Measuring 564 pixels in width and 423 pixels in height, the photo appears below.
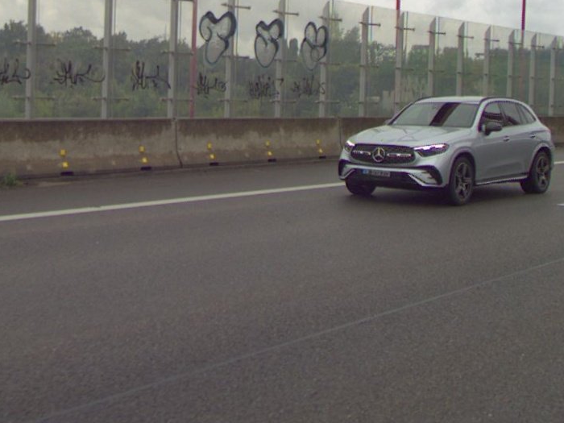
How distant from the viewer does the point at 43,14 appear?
49.1ft

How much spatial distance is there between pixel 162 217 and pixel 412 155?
4.40 metres

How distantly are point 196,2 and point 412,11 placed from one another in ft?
31.6

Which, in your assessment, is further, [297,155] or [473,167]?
[297,155]

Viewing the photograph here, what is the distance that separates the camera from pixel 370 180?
1327cm

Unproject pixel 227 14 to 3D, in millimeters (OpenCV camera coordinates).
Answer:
(-1272, -4567, 19144)

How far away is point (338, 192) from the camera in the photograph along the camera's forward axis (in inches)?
544

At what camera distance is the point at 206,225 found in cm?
969

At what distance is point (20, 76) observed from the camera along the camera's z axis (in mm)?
14651

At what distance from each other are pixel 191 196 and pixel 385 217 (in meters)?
3.00

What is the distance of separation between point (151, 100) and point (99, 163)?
2528 inches

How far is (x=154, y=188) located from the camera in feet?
43.5

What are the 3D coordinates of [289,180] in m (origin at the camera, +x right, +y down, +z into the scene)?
(0.11, -0.56, 15.48)

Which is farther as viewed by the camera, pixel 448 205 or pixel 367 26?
pixel 367 26

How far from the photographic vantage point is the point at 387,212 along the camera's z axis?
38.1 feet

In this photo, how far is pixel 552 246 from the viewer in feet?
30.5

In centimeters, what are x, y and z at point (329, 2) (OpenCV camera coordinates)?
(131, -554, 2228)

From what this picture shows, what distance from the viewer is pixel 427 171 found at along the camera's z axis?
41.5ft

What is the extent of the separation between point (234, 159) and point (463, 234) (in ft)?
29.3

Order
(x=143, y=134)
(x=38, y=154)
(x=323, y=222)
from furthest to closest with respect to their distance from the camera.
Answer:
(x=143, y=134) → (x=38, y=154) → (x=323, y=222)

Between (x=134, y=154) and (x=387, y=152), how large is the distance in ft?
17.6

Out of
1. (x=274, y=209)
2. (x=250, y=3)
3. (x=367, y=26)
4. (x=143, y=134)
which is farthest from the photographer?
(x=367, y=26)

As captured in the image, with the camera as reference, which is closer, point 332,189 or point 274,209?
point 274,209
